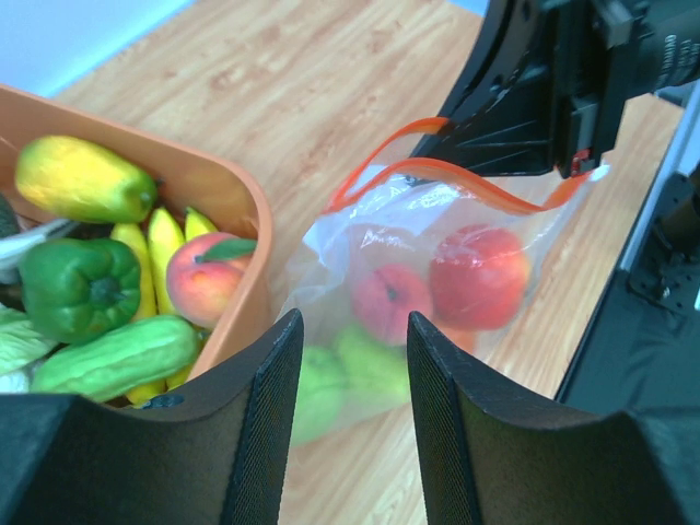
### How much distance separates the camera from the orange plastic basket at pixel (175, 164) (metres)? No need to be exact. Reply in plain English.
Estimated at 0.33 metres.

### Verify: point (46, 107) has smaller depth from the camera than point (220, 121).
yes

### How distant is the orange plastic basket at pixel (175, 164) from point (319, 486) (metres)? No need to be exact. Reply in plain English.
Roughly 0.30 metres in a straight line.

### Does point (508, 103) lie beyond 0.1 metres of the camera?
yes

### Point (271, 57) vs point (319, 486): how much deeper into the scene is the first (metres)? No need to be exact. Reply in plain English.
Just about 0.24 metres.

